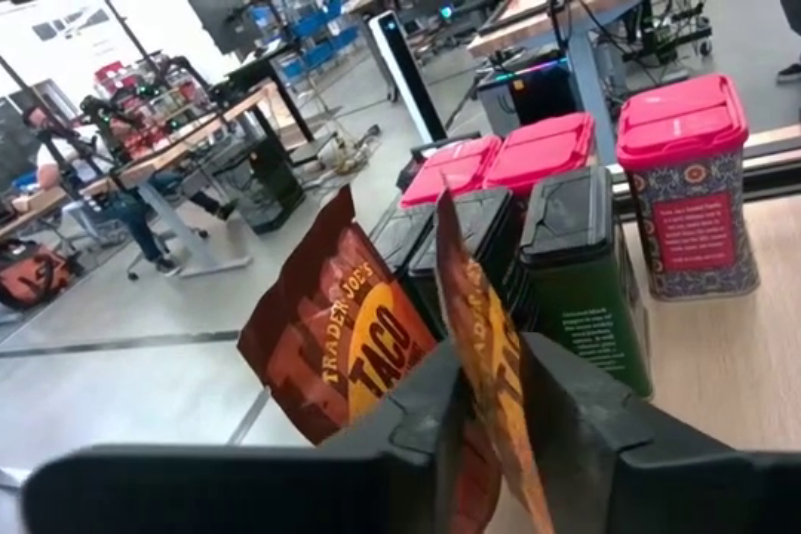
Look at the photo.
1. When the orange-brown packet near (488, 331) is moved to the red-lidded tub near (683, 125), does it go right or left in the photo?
right
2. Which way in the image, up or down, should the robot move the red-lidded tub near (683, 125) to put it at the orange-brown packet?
down
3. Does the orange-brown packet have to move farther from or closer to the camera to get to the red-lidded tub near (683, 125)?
farther
